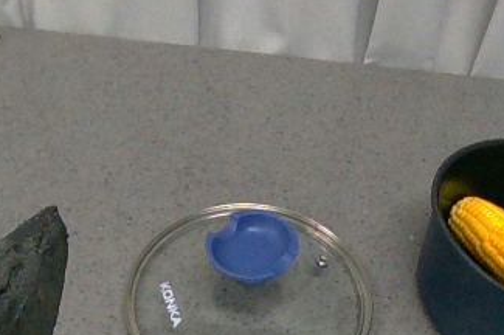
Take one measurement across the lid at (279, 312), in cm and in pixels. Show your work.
Real span ≈ 16.6 cm
Edge pixels: (129, 287), (369, 327)
Span in the image = √((369 - 129)² + (327 - 287)²) = 243 px
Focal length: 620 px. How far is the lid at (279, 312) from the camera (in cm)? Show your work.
Distance = focal length × real span / span in the image = 620 × 16.6 / 243 = 42.4 cm
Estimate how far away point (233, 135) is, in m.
0.594
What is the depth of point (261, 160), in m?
0.564
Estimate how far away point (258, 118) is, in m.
0.622
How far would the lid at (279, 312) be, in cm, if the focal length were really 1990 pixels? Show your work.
Distance = focal length × real span / span in the image = 1990 × 16.6 / 243 = 135.9 cm
